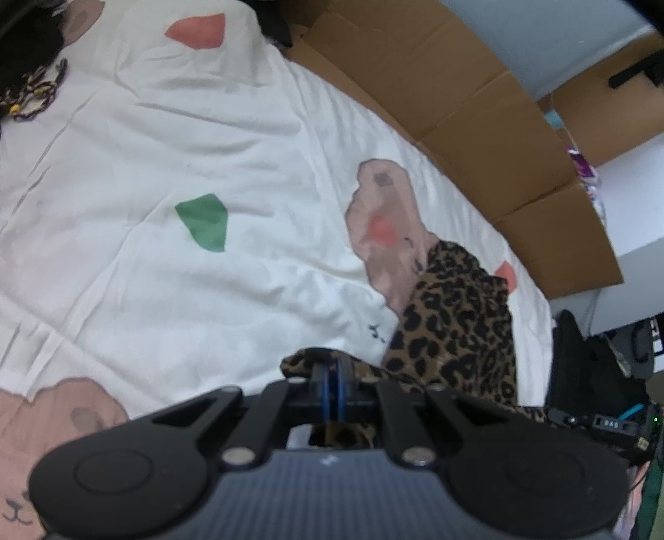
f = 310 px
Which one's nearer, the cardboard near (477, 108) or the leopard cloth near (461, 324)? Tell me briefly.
The leopard cloth is closest.
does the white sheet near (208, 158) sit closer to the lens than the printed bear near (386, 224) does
yes
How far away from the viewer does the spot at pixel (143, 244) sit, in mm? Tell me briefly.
That's 196 millimeters.
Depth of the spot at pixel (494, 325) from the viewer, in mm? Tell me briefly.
It's about 310 millimeters away.
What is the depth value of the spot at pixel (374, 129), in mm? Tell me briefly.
The spot at pixel (374, 129) sits about 369 millimeters away.
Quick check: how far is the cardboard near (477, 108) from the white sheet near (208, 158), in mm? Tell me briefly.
Close to 412 millimeters.
